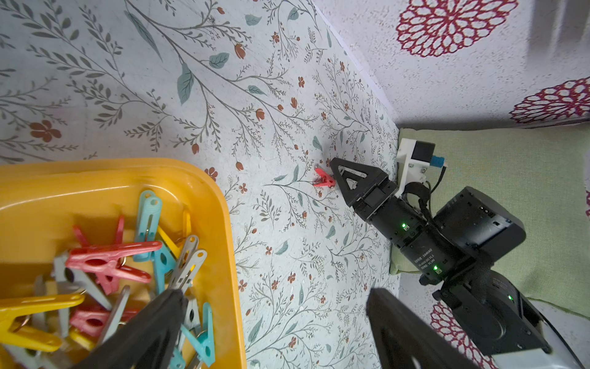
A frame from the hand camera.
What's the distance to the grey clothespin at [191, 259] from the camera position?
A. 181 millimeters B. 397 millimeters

A

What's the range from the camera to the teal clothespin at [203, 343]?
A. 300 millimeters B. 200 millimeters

B

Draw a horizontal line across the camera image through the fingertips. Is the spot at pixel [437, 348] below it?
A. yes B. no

A

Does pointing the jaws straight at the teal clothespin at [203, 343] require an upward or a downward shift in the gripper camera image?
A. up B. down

B

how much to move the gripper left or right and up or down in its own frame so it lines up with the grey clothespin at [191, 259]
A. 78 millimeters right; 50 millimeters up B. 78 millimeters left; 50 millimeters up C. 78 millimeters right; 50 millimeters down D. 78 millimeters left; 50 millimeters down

D

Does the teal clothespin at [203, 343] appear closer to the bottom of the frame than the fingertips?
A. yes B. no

A

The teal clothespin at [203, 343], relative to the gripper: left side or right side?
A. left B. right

A

